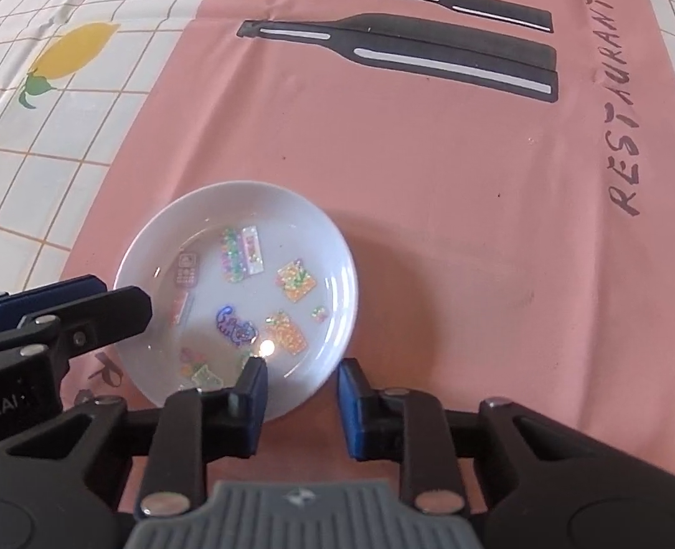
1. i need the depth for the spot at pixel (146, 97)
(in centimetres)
Looks like 22.7 centimetres.
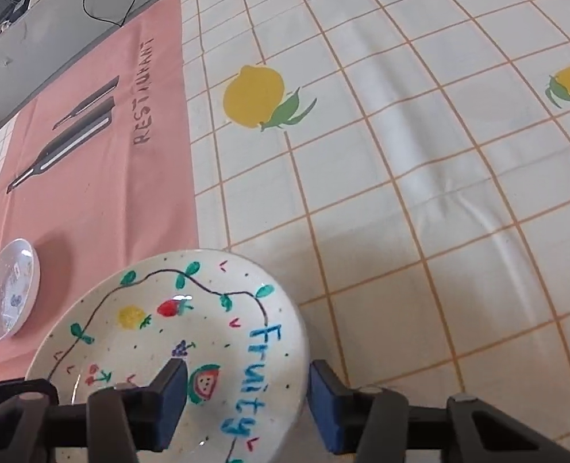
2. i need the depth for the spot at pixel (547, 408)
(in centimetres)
Looks like 14.1 centimetres.
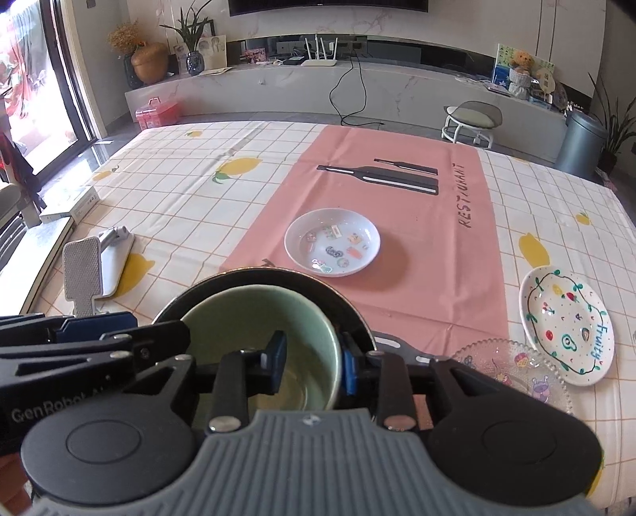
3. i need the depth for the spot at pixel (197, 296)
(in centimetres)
Looks like 15.3 centimetres.
